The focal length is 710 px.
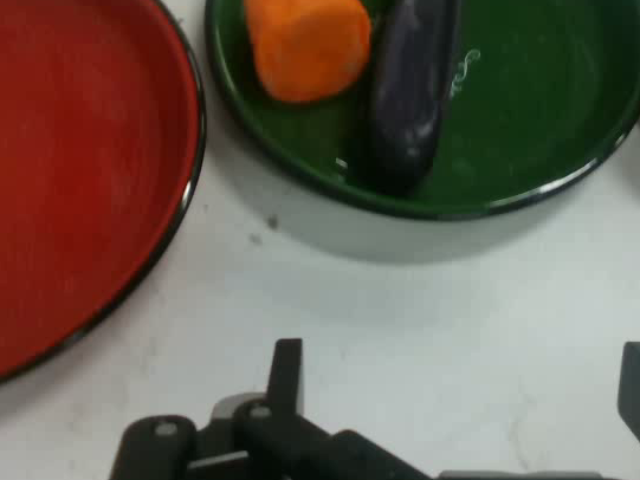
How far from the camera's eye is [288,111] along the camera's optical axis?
362 millimetres

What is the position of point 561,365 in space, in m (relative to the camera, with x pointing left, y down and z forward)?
(-0.108, 0.056, 0.319)

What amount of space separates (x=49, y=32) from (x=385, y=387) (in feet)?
0.815

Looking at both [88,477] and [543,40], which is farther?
[543,40]

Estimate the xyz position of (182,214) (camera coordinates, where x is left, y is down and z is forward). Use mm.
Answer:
(60, -11, 314)

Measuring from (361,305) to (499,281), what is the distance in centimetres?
6.6

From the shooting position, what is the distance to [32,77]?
37.0 cm

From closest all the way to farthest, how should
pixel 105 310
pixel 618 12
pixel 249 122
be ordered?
1. pixel 105 310
2. pixel 249 122
3. pixel 618 12

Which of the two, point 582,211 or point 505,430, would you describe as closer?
point 505,430

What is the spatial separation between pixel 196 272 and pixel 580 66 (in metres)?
0.224

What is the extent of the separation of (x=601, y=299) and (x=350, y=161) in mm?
135

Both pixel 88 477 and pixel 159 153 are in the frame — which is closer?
pixel 88 477

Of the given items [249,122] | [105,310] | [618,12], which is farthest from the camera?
[618,12]

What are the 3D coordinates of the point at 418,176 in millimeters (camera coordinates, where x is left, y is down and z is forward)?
(-45, -29, 327)

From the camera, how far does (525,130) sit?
1.181ft

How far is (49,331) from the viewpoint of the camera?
11.91 inches

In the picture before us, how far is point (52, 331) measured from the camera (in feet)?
0.983

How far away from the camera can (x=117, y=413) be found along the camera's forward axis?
12.32 inches

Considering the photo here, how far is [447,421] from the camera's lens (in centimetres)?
31.1

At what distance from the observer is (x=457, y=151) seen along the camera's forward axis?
356 millimetres

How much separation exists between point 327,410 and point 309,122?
143mm

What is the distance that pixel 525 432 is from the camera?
1.014ft

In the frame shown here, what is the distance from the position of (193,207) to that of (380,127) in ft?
0.325
